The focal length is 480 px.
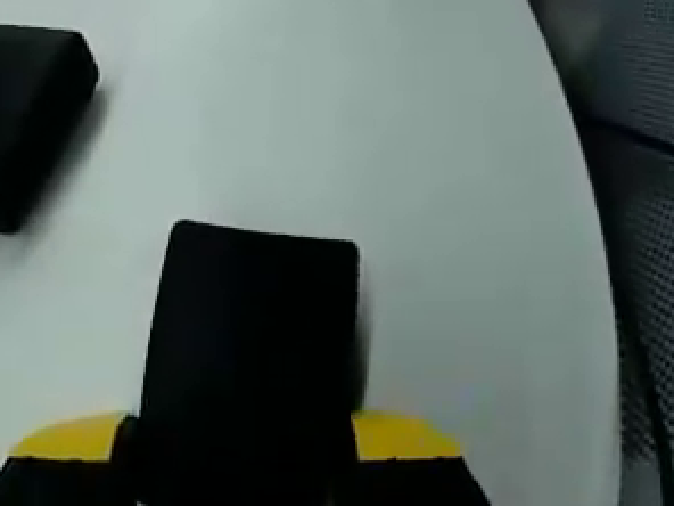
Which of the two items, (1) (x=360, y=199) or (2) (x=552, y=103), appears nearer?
(1) (x=360, y=199)

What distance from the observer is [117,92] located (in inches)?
6.49

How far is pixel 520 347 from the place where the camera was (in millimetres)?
154

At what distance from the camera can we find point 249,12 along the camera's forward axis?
0.637 ft

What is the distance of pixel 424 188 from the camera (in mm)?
172

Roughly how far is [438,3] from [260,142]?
0.130 meters

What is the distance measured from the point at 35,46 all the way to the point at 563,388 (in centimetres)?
21.9

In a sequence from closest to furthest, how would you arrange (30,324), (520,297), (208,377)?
(208,377), (30,324), (520,297)

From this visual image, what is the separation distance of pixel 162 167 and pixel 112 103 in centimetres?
3.7

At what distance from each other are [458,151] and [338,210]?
5.7 cm

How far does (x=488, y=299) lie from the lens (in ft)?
0.522

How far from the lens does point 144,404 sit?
9.6 cm

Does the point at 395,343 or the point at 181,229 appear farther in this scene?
the point at 395,343

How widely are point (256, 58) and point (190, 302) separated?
4.76 inches

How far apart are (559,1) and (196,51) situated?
20.8 cm

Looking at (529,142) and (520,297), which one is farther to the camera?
(529,142)

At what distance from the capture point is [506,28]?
22.3 centimetres

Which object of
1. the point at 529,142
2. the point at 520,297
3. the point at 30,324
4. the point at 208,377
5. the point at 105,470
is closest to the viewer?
the point at 105,470

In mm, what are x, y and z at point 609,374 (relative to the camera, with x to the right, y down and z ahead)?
(103, 48, 156)

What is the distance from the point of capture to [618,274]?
0.176 m

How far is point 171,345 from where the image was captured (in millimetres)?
100

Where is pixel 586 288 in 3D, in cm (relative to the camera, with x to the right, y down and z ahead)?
(9.7, 1.6, 16.8)

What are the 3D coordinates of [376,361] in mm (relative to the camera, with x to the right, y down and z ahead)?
(13, 33, 144)
